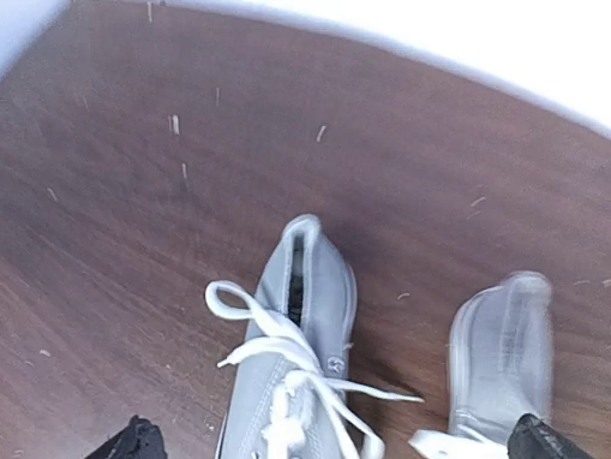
Let me know the depth of the spot at pixel (201, 337). No need to be exact.
The depth is 30 cm.
Give the depth of the spot at pixel (268, 401) relative to the camera. No need to be exact.
Somewhere near 22 cm.
Would you say the spot at pixel (173, 178) or the spot at pixel (485, 299) is farther from the camera?
The spot at pixel (173, 178), by depth.
Okay, the spot at pixel (534, 347) versus the spot at pixel (173, 440): which one's closer to the camera?
That would be the spot at pixel (534, 347).
